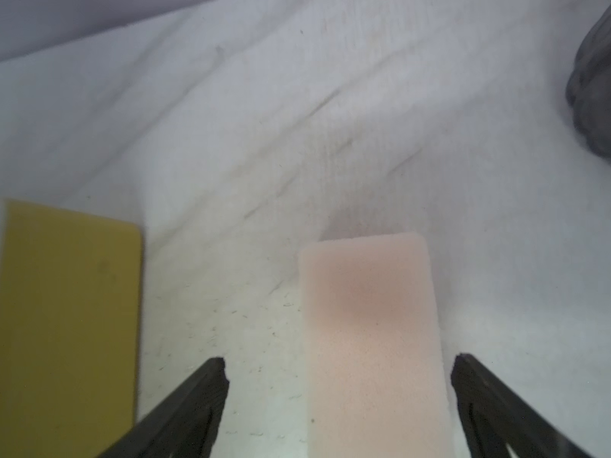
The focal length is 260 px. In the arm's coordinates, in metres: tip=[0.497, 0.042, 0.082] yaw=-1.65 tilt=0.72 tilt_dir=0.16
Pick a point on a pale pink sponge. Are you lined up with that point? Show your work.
Pale pink sponge: pixel (378, 404)
Where the gripper would land, going straight down: (353, 347)
Error right in the image ≈ 0.012 m
Error up in the image ≈ -0.024 m
Image right, in the arm's axes = (cos(yaw), sin(yaw)) = (cos(-1.65), sin(-1.65)) = (-0.079, -0.997)
Image up, in the arm's axes = (-sin(yaw), cos(yaw)) = (0.997, -0.079)
Move = error right × image right + error up × image up = 0.012 × (-0.079, -0.997) + (-0.024) × (0.997, -0.079) = (-0.025, -0.010) m
New position = tip + move = (0.497, 0.042) + (-0.025, -0.010) = (0.472, 0.032) m
Length of the move = √((-0.025)² + (-0.010)²) = 0.027 m
Lined up (within 0.02 m)? 0.027 ≥ 0.02, so no
